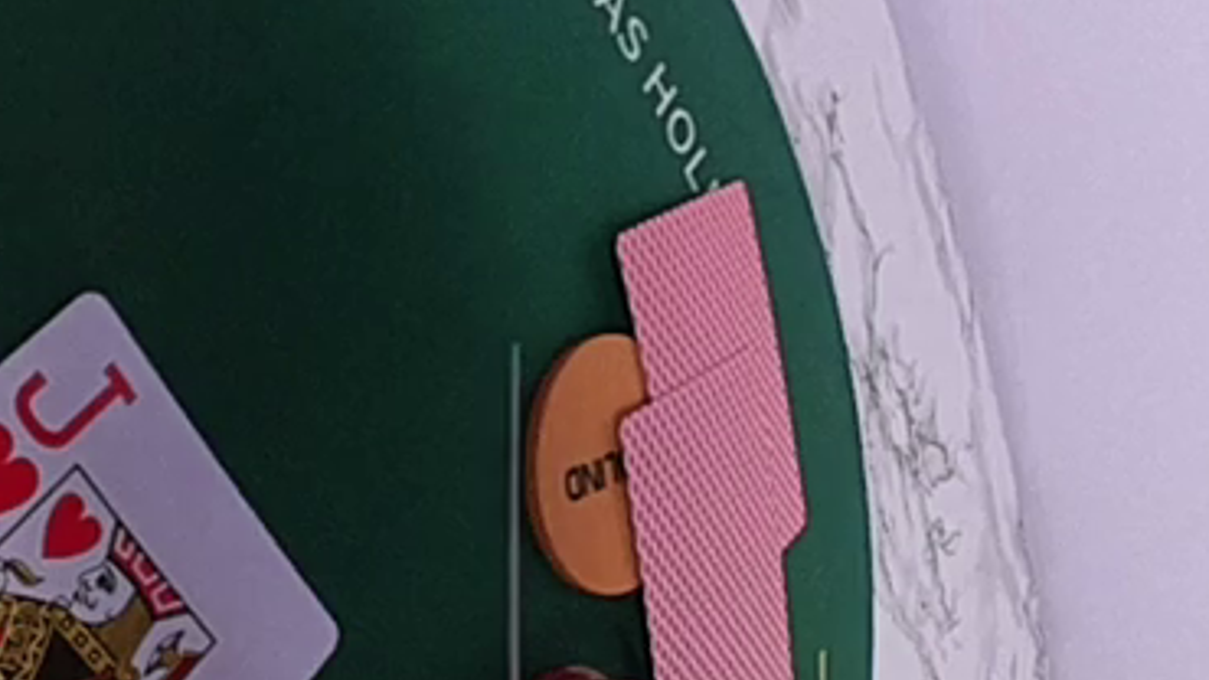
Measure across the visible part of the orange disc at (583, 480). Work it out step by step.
Physical span ≈ 4.4 cm
Edges: (580, 585), (589, 340)
Span in the image = √((589 − 580)² + (585 − 340)²) = 245 px
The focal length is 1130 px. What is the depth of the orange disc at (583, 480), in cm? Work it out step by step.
Distance from the camera = focal length × physical span ÷ span in the image = 1130 × 4.4 ÷ 245 = 20.3 cm
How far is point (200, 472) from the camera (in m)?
0.144
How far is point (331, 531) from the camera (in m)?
0.161
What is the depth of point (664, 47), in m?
0.241
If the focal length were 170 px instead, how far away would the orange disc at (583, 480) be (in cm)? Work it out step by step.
Distance from the camera = focal length × physical span ÷ span in the image = 170 × 4.4 ÷ 245 = 3.1 cm
